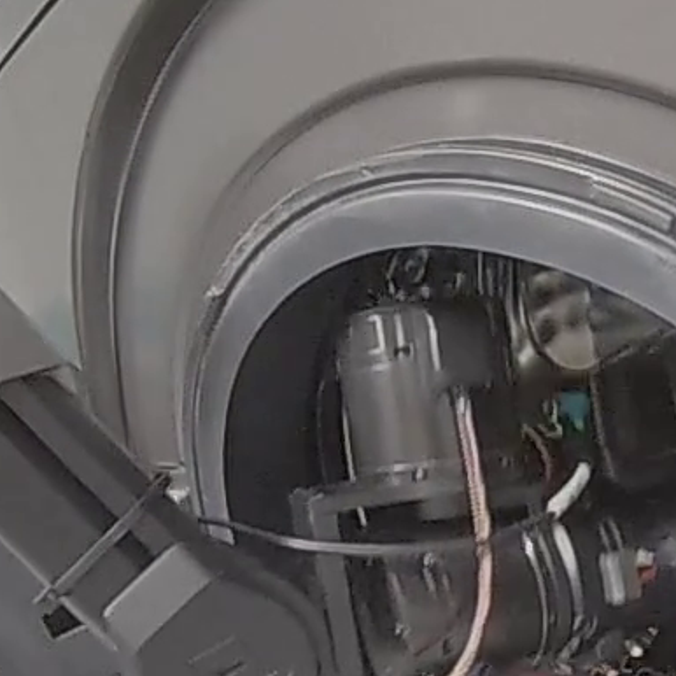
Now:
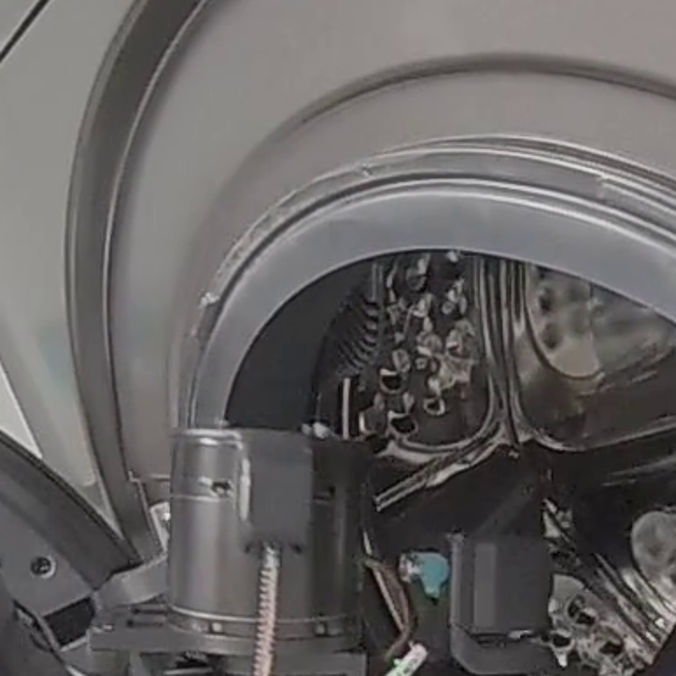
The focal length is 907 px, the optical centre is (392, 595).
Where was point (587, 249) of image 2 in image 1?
[579, 247]
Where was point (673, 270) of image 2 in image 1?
[660, 268]
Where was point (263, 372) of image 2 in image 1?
[267, 360]
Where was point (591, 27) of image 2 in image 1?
[583, 36]
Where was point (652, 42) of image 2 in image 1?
[641, 52]
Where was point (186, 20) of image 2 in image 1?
[192, 22]
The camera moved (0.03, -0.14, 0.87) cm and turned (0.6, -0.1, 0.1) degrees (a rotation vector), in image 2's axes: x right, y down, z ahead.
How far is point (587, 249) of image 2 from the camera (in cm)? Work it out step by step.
Same point in image 1: (579, 247)
Lens distortion: too large to triangulate
Estimated depth ≈ 17.1 cm
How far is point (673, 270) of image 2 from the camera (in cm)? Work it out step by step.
Same point in image 1: (660, 268)
Lens distortion: too large to triangulate
Estimated depth ≈ 16.0 cm
